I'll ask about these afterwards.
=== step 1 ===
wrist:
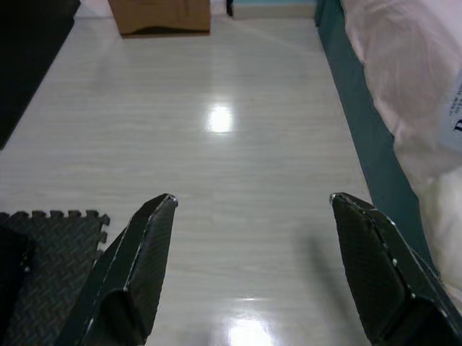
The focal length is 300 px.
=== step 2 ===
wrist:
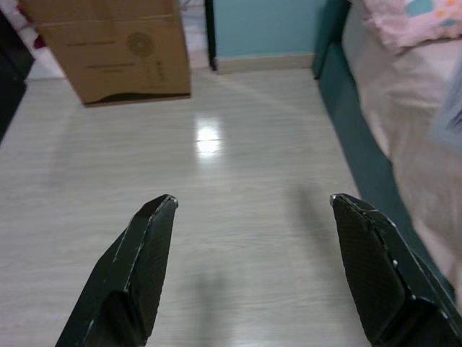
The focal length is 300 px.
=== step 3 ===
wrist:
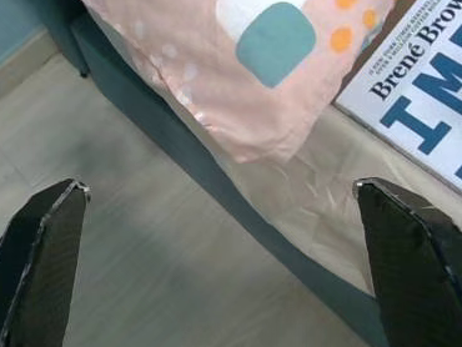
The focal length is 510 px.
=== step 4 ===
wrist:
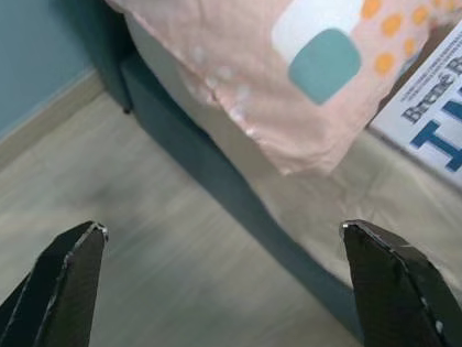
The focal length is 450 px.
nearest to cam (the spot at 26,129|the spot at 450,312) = spot at 450,312
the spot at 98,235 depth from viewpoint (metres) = 0.105
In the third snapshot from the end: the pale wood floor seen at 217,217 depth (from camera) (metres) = 0.891
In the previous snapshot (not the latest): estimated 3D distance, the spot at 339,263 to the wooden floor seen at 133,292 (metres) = 0.390
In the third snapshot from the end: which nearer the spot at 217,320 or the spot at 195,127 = spot at 217,320
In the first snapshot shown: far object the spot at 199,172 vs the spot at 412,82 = spot at 199,172
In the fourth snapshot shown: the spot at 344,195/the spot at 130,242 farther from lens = spot at 130,242
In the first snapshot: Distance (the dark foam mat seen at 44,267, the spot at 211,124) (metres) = 0.668
